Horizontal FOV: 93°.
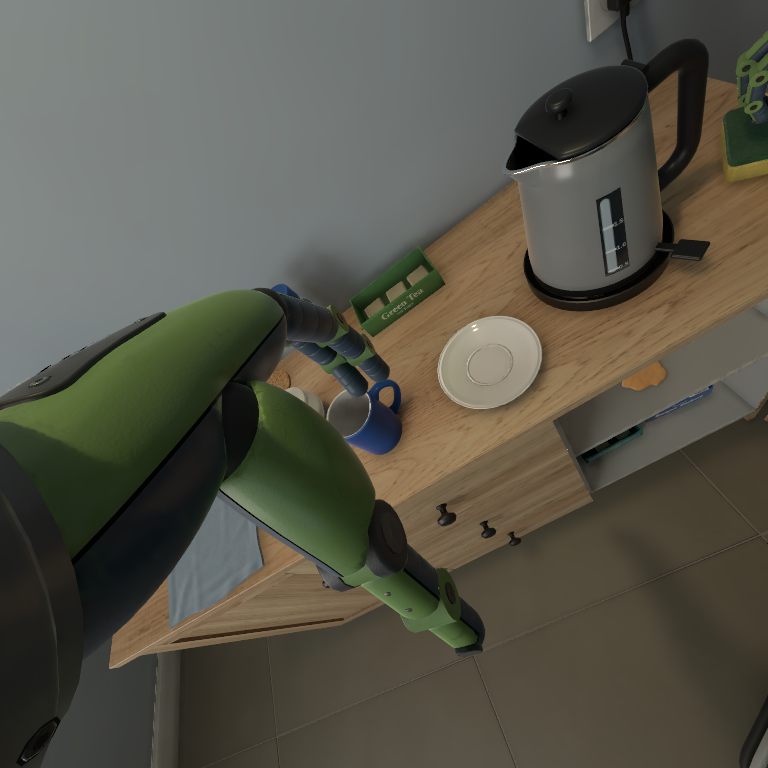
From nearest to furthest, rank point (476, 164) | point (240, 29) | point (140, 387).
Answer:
point (140, 387) < point (240, 29) < point (476, 164)

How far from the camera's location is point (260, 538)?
2.079 feet

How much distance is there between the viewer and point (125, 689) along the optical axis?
4.751 ft

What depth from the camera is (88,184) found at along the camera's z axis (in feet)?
1.59

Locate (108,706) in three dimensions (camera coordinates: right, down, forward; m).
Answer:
(-1.042, 1.220, 1.380)

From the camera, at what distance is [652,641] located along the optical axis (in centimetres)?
89.9

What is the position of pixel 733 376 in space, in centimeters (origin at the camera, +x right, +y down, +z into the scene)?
(86.9, -1.9, 90.7)

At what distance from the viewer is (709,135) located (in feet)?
1.67

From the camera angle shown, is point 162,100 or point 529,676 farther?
point 529,676

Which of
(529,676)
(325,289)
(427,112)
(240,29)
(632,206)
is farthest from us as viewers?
(529,676)

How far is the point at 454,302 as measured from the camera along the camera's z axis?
624 mm

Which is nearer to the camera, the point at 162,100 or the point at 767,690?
the point at 162,100

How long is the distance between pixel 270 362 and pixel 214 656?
78.57 inches

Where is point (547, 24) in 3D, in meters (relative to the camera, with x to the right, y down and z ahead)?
(0.229, -0.504, 0.512)

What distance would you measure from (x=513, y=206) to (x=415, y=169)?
0.19 m

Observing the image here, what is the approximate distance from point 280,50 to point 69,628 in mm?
601

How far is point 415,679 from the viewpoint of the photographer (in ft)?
3.72

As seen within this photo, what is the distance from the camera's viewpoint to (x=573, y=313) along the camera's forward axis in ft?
1.66

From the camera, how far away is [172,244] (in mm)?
572

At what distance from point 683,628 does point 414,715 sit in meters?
0.78

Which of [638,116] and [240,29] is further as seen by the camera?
[240,29]

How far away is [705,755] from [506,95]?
4.469 feet

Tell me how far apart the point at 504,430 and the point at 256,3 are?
58.4 centimetres
